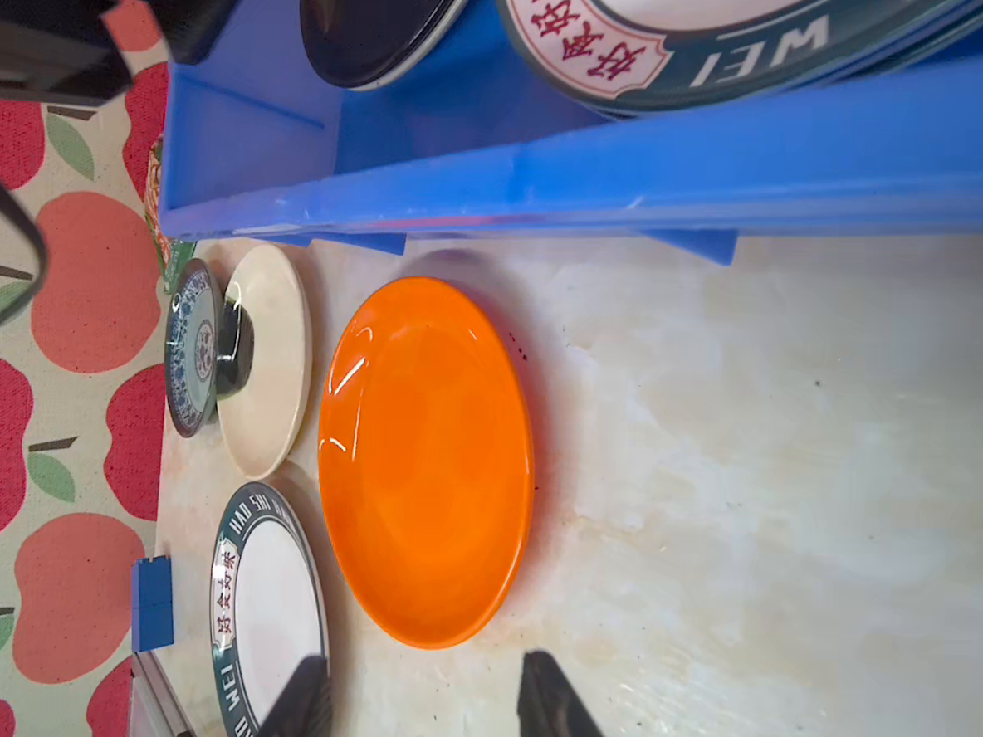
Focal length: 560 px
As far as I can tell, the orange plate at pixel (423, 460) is 258 millimetres from the camera.
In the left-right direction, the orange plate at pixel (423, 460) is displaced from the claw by 3 millimetres to the right.
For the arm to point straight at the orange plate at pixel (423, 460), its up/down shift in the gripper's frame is 65 millimetres down.
